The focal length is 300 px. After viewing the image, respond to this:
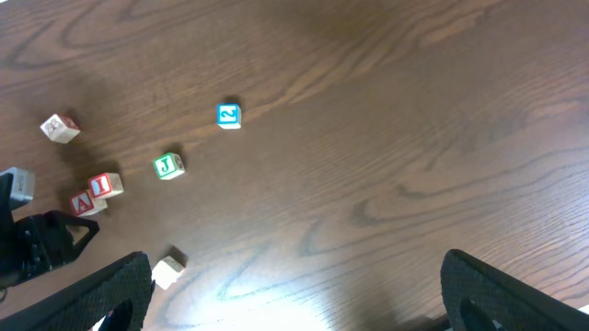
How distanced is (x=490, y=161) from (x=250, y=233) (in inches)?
14.93

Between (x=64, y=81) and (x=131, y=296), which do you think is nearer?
(x=131, y=296)

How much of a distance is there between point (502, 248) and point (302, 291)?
0.998ft

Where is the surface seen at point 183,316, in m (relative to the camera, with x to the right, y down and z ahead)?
(-0.160, 0.227, 0.440)

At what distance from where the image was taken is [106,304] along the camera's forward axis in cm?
7.5

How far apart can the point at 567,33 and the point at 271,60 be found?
466mm

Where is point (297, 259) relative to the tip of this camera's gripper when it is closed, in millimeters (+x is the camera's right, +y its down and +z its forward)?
(9, 107, 350)

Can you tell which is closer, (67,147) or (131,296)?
(131,296)

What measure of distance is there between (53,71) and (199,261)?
0.38 meters

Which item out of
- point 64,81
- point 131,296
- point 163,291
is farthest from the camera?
point 64,81

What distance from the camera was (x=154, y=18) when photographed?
479mm

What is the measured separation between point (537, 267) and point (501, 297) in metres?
0.50

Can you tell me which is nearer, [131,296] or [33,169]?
[131,296]

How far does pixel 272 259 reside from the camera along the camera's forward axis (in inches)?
17.52

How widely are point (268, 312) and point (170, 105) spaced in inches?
13.71

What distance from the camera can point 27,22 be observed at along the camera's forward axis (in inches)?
18.95

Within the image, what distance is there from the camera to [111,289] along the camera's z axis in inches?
3.02

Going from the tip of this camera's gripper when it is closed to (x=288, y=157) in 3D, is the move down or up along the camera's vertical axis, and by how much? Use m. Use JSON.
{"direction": "up", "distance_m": 0.045}

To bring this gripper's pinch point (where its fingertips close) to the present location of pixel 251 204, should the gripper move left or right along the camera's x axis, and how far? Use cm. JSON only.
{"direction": "left", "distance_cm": 6.0}

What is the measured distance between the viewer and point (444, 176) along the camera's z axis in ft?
1.48

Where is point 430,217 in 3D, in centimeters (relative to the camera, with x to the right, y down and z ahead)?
(20.8, 8.0, 44.6)

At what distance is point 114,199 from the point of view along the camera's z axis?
45.6 centimetres

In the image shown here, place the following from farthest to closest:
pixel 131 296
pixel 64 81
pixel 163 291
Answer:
pixel 64 81 → pixel 163 291 → pixel 131 296

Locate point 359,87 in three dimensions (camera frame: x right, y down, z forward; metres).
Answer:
(0.105, -0.119, 0.464)

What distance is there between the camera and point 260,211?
17.76 inches

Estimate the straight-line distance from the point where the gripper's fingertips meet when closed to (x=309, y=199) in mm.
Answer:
358

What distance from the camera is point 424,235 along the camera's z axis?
1.457 ft
